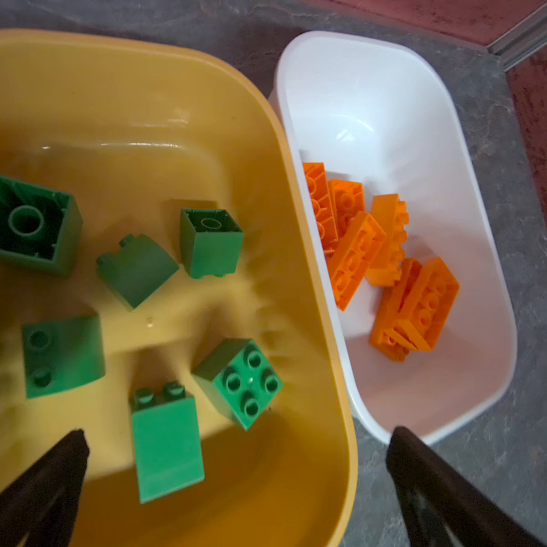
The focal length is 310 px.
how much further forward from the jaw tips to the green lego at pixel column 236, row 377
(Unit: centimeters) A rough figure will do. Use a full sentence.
Ignoring sideways offset, the green lego at pixel column 236, row 377 is ahead of the fingertips along the gripper's axis by 6 cm.
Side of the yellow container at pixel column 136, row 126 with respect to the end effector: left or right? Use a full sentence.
To bring the tool in line with the yellow container at pixel column 136, row 126, nudge it left.
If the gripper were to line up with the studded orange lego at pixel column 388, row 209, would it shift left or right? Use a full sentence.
With the gripper as reference, the studded orange lego at pixel column 388, row 209 sits to the right.
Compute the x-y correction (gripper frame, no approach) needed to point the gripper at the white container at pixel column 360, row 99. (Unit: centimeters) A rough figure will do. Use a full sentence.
To line the gripper up with the white container at pixel column 360, row 99 in its own frame, it should move 11 cm to the right and 9 cm up.
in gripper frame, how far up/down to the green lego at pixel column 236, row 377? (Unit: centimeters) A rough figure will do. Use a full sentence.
The up/down offset of the green lego at pixel column 236, row 377 from the tool axis, in the tool frame, is 3 cm down.
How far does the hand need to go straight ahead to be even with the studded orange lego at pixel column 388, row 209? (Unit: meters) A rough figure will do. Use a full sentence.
Depth-wise, along the approach, the studded orange lego at pixel column 388, row 209 lies in front of the fingers by 0.18 m.
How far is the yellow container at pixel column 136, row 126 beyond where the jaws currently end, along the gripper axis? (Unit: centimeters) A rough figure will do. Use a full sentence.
Moving straight along its axis, the tool tip reaches the level of the yellow container at pixel column 136, row 126 after 14 cm.
